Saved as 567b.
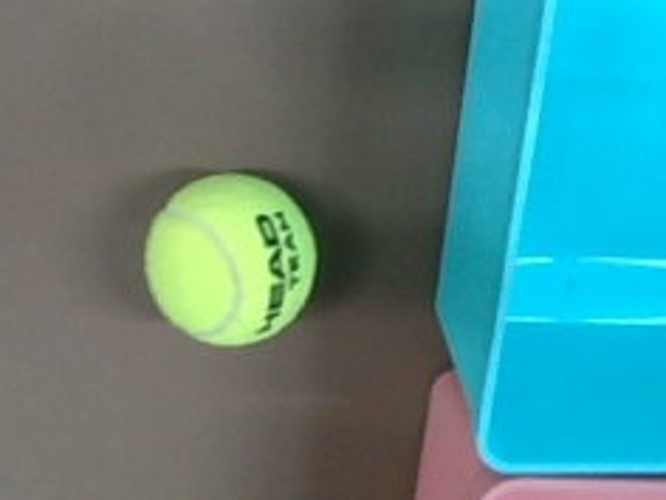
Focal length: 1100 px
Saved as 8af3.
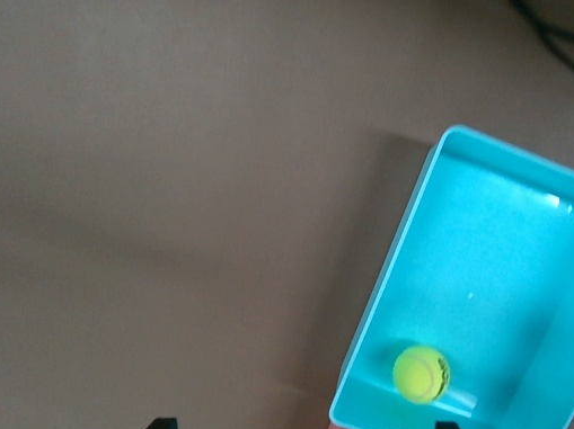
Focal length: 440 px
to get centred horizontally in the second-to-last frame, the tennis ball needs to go right.
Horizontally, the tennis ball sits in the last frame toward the right.
